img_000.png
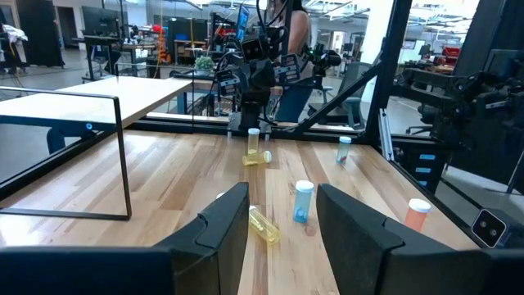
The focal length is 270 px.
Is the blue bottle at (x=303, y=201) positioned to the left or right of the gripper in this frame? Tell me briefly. Right, that's it.
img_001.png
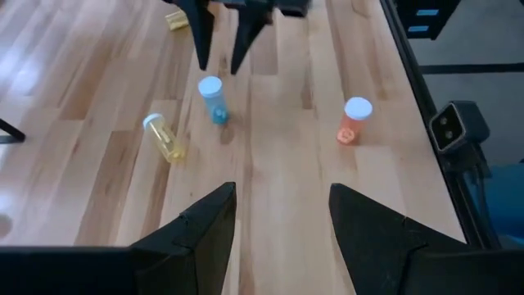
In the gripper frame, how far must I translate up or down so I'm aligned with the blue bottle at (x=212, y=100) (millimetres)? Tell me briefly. Just 5 mm up.
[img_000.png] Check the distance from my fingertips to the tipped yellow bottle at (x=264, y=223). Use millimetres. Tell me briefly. That's about 290 mm.
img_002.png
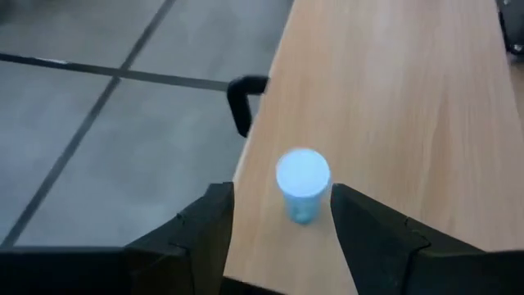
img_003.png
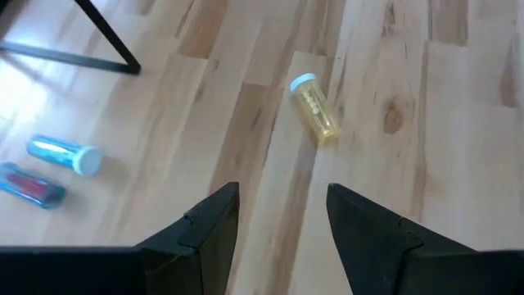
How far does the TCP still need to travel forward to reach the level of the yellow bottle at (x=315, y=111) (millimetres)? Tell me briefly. I'd say 149 mm.
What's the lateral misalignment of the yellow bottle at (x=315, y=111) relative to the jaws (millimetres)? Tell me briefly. Close to 38 mm to the right.
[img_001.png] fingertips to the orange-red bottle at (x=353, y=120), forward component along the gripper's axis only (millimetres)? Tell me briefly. Around 172 mm to go.
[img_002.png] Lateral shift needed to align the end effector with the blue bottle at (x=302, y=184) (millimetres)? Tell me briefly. About 8 mm to the right, I think.
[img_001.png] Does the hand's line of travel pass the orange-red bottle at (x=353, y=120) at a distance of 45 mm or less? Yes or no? No.
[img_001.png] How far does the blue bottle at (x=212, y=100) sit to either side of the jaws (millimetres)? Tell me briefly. 69 mm to the left.
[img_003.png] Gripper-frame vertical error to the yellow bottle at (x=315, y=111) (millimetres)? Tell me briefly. Nudge it 5 mm up.
